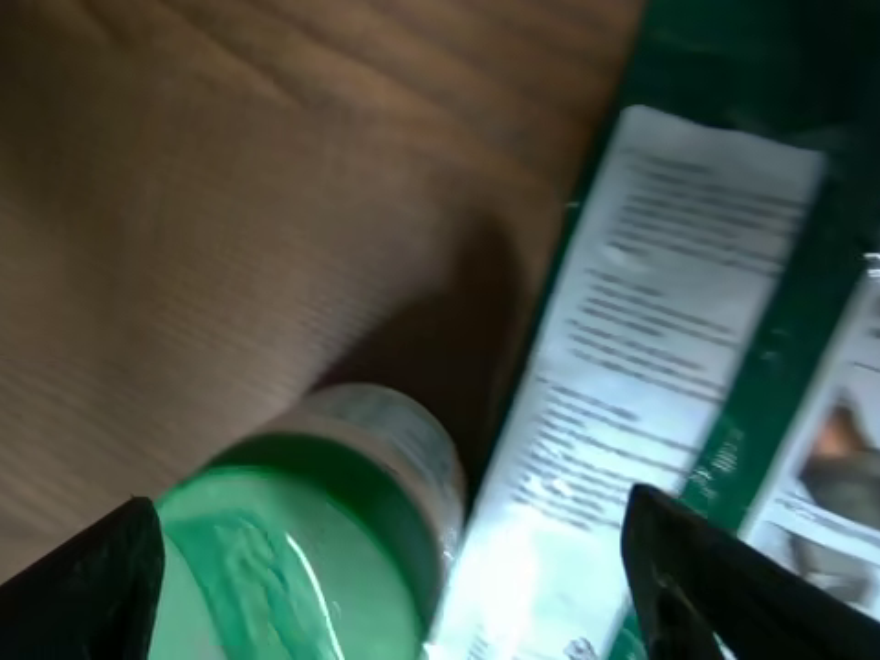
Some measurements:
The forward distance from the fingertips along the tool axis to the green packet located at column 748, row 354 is 6.4 centimeters.
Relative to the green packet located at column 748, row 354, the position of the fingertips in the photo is lower.
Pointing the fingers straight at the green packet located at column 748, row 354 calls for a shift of 9.4 centimeters to the right and 0.2 centimeters up.
